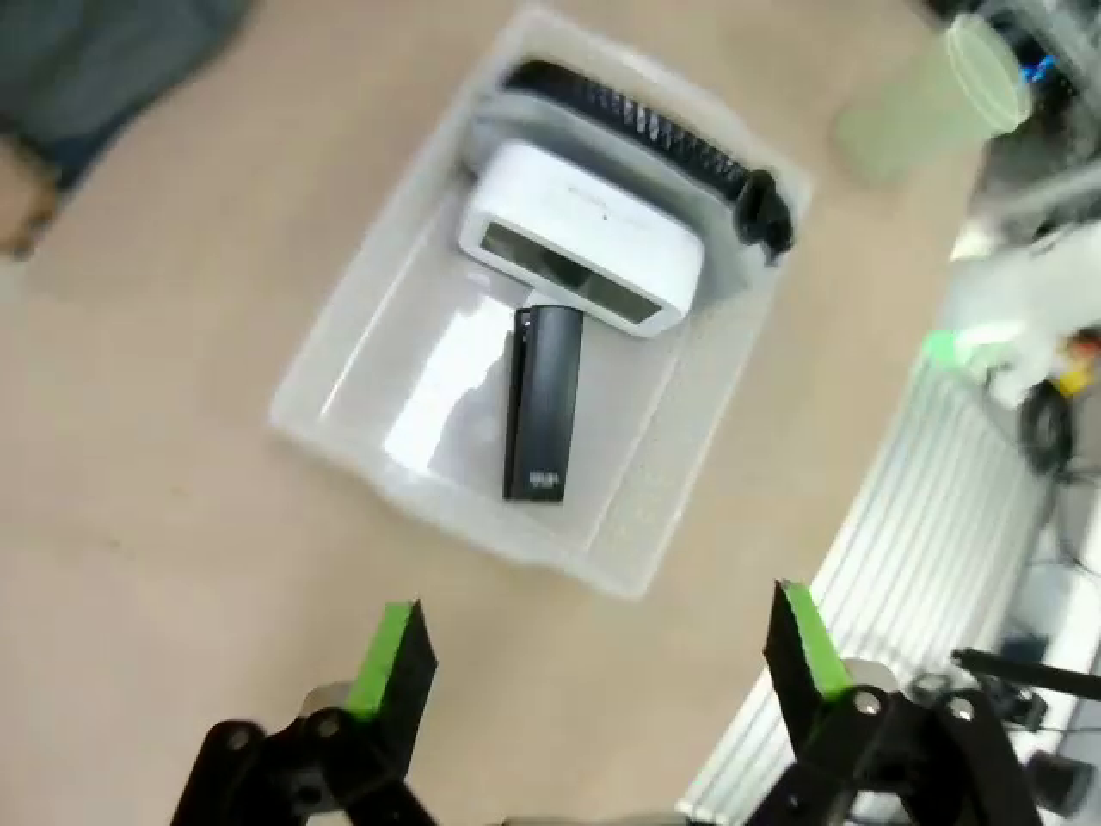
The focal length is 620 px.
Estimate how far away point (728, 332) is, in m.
0.362
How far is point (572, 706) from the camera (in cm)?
38.3
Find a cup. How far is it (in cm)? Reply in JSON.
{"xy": [940, 93], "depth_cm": 32.0}
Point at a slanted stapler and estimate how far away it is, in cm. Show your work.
Pixel: (542, 405)
Edges: (532, 500), (550, 305)
Span in the image = √((550 − 532)² + (500 − 305)²) = 196 px
True span ≈ 11.3 cm
Distance = focal length × true span / span in the image = 620 × 11.3 / 196 = 35.7 cm
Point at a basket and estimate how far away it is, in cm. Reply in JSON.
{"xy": [430, 388], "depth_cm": 37.1}
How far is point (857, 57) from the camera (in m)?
0.477
